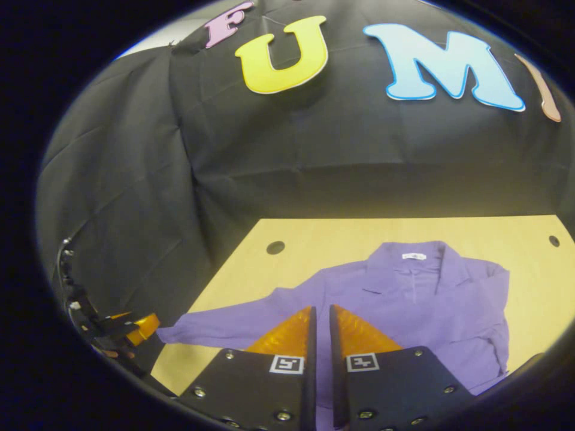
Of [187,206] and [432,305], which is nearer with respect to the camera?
[432,305]

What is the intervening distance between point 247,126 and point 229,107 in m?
0.106

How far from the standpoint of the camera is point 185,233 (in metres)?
0.887

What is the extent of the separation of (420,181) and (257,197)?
0.548 metres

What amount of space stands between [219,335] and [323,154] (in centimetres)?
56.4

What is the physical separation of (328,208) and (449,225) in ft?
1.270

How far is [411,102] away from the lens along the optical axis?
0.300 meters

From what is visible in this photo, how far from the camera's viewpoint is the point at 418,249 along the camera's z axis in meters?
0.359

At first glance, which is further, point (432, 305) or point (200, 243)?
point (200, 243)

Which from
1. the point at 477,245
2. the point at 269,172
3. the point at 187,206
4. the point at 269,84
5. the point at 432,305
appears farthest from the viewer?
the point at 187,206

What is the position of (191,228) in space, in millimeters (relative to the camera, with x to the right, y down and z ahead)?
(-476, 67, 867)

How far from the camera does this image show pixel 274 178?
62.4 centimetres

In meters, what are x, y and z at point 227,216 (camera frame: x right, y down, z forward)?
(-0.282, 0.004, 0.876)

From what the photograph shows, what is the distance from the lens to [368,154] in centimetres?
44.2

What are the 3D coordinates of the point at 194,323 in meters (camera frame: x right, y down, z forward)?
(-0.228, 0.271, 0.338)

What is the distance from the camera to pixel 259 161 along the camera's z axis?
0.606 m

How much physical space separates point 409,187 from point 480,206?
0.252 metres

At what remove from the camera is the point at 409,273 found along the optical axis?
32.6 cm

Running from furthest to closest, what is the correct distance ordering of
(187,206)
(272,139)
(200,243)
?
1. (200,243)
2. (187,206)
3. (272,139)

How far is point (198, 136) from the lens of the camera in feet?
2.094

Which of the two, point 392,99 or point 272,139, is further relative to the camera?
point 272,139

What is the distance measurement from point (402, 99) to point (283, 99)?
0.307 metres

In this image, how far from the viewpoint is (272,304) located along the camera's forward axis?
36.8 cm
